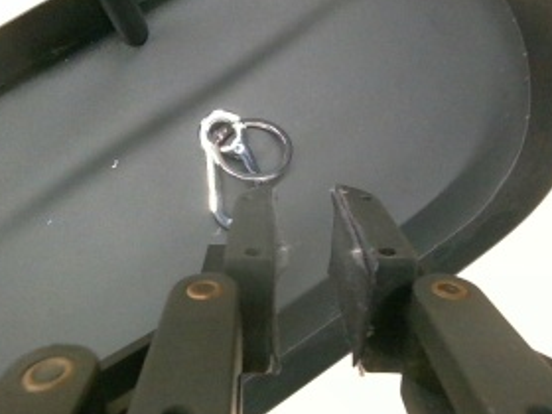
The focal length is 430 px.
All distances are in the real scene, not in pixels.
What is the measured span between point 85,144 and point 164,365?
0.13 meters

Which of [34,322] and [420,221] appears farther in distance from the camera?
[420,221]

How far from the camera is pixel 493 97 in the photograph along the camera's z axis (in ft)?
0.62

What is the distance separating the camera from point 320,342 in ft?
0.57

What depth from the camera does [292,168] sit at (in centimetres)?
17.6

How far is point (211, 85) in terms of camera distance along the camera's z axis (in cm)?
17.2

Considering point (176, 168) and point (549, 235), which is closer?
point (176, 168)

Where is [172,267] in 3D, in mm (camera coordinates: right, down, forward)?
(-41, 24, 168)

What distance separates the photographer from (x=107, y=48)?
16.6cm

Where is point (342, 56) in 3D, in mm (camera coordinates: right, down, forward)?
(28, -64, 180)

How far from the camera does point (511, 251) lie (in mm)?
190

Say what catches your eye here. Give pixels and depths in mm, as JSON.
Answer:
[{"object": "black oval tray", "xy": [42, 255], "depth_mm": 161}, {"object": "clasp", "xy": [239, 156], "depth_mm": 173}]

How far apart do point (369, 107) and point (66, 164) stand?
0.411ft

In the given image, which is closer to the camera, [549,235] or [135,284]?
[135,284]

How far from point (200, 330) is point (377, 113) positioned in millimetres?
143

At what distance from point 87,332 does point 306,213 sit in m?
0.10

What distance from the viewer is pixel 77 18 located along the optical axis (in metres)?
0.15

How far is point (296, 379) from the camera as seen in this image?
0.547 ft
